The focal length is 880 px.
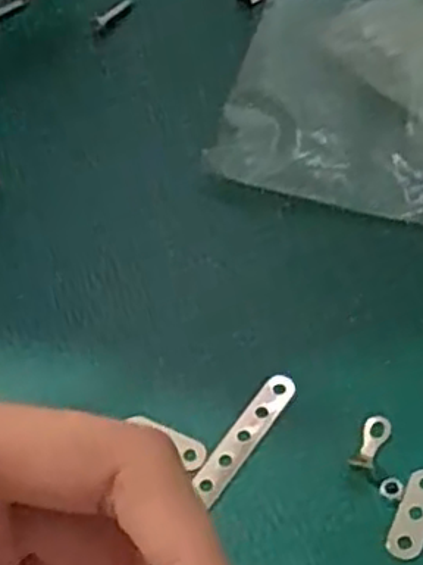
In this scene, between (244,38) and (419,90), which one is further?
(244,38)

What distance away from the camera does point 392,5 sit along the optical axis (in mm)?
365

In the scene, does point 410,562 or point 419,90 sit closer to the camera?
point 410,562

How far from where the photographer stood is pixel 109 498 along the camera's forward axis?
0.477 ft

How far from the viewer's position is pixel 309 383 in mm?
278

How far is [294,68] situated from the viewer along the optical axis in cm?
36.0

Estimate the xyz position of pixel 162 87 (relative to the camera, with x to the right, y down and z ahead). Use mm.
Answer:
(-19, -75, 365)

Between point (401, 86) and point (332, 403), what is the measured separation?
0.13 metres

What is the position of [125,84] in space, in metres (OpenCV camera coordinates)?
(-0.034, -0.078, 0.374)

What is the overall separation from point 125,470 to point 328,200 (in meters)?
0.20

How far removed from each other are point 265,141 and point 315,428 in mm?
120

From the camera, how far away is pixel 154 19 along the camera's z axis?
395 millimetres

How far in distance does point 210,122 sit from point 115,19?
85 millimetres

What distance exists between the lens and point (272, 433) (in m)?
0.27

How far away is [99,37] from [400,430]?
8.80 inches

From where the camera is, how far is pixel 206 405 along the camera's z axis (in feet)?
0.91

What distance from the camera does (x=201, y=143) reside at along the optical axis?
34.2 cm

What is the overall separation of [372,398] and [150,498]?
0.462ft

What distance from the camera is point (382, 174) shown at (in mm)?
327

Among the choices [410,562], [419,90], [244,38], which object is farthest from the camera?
[244,38]

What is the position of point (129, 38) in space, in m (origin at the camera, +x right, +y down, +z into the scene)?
(-0.033, -0.099, 0.391)

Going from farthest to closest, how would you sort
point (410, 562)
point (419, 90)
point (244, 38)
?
point (244, 38), point (419, 90), point (410, 562)
